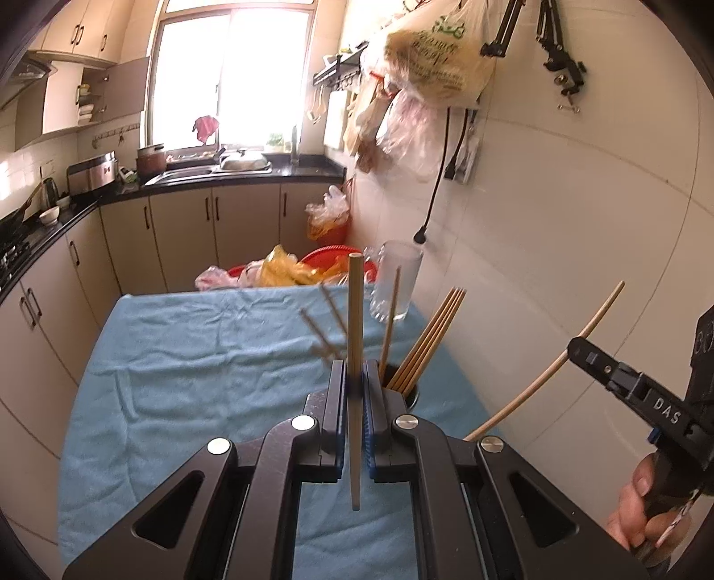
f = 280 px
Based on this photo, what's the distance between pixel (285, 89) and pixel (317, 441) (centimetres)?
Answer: 206.3 centimetres
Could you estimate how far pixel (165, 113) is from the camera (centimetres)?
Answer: 124.6 centimetres
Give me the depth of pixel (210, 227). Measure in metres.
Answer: 1.298 metres
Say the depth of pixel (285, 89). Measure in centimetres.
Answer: 144.5 centimetres
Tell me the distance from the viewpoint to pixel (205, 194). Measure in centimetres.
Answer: 119.1 centimetres
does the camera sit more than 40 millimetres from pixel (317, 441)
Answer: yes
